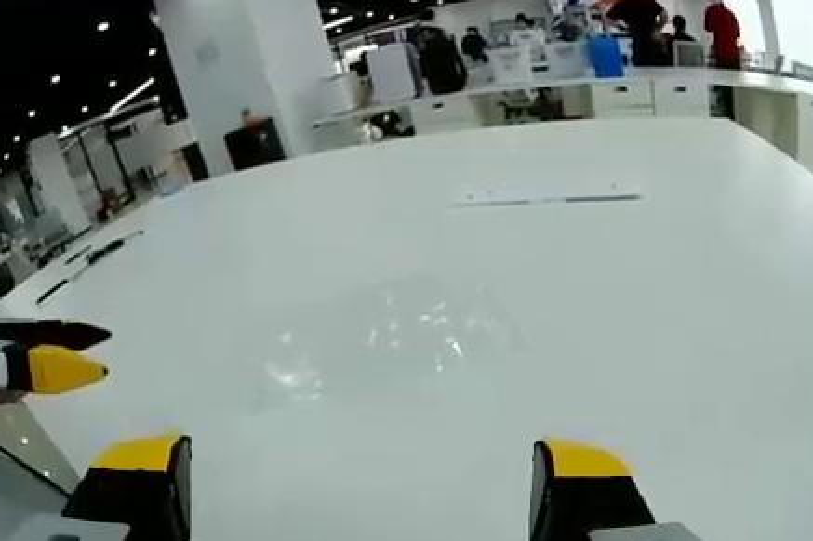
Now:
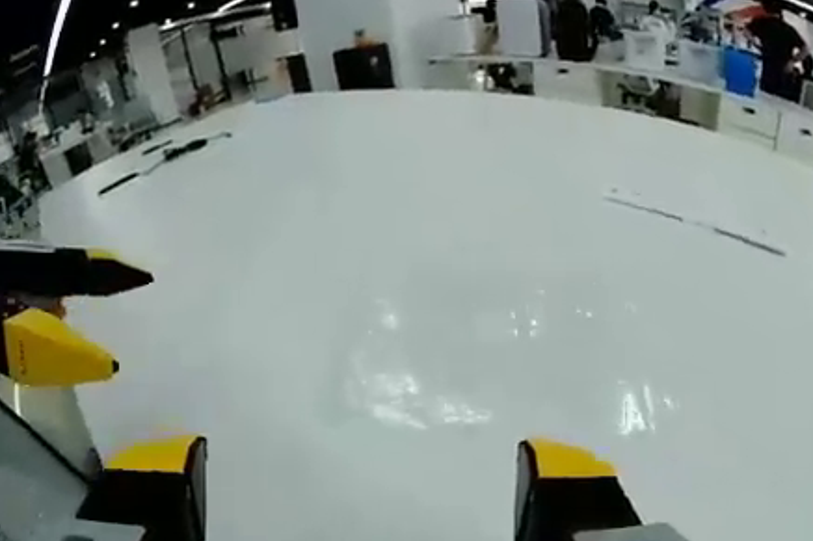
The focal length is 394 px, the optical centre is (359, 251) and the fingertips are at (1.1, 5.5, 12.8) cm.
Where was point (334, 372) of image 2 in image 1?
[271, 402]
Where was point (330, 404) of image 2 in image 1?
[272, 430]
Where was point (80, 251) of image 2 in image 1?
[57, 321]
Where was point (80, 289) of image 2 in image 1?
[66, 344]
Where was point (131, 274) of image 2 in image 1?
[95, 332]
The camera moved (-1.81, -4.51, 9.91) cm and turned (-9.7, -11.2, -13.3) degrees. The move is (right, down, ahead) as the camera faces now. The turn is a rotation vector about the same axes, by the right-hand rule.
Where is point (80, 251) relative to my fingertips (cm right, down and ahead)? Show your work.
Match in image 1: (57, 321)
Lens distortion: too large to triangulate
Estimated depth ≈ 20.6 cm
Right of the camera ≈ -17.8 cm
Down from the camera ≈ 0.0 cm
Offset = (right, down, depth) - fingertips = (-17.8, 0.0, 20.6) - (1.1, 5.5, 12.8) = (-18.9, -5.5, 7.8) cm
Would closing now pinch that exact spot? no
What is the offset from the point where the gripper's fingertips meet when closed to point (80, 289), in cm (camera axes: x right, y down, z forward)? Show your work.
Match in image 1: (66, 344)
Lens distortion: too large to triangulate
Estimated depth ≈ 20.5 cm
Right of the camera ≈ -17.7 cm
Down from the camera ≈ 2.4 cm
Offset = (right, down, depth) - fingertips = (-17.7, 2.4, 20.5) - (1.1, 5.5, 12.8) = (-18.8, -3.1, 7.7) cm
Would closing now pinch that exact spot? no
